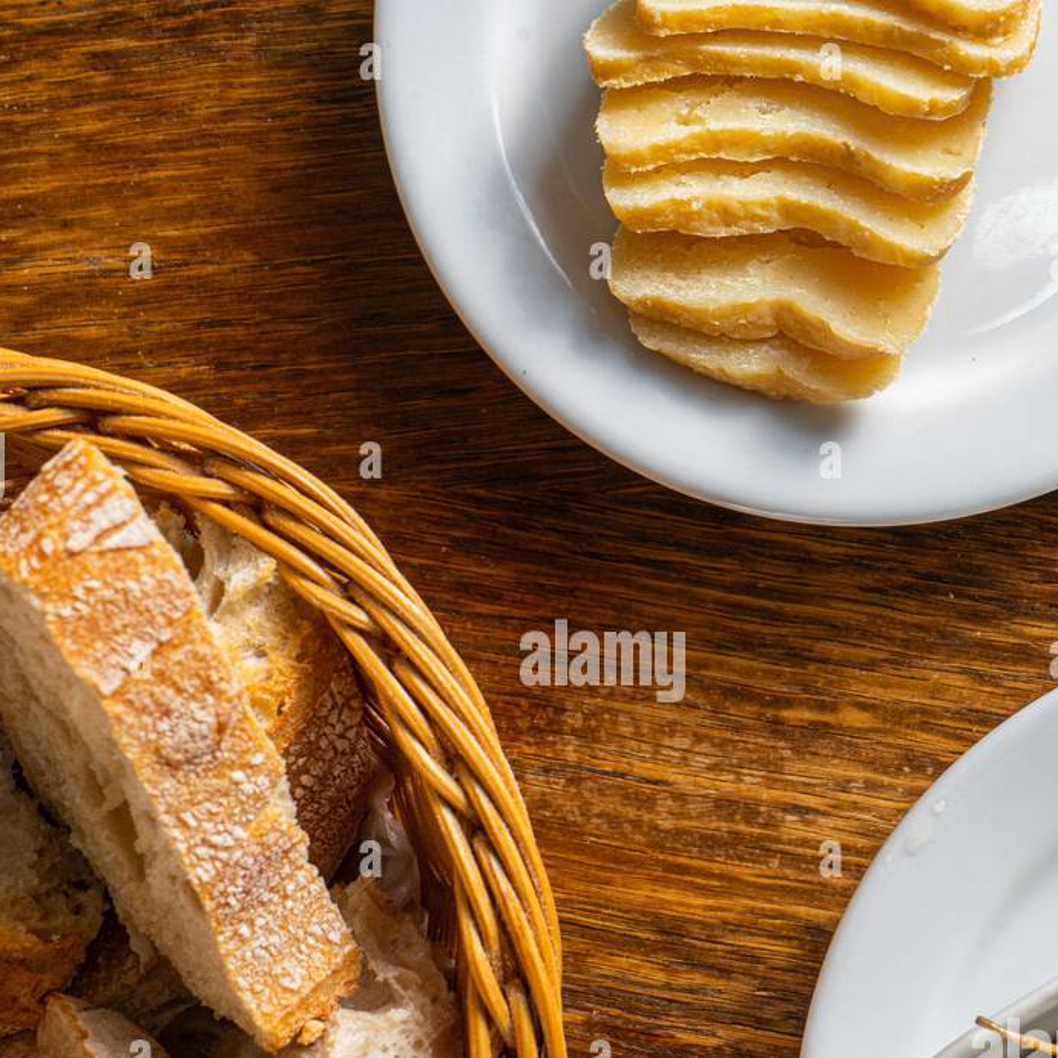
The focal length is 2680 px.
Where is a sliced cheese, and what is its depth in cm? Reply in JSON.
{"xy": [788, 131], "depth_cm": 44.0}
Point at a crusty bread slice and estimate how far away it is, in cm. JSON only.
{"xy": [152, 750], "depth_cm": 39.3}
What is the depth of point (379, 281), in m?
0.478
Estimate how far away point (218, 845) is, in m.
0.398
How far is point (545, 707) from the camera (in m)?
0.468
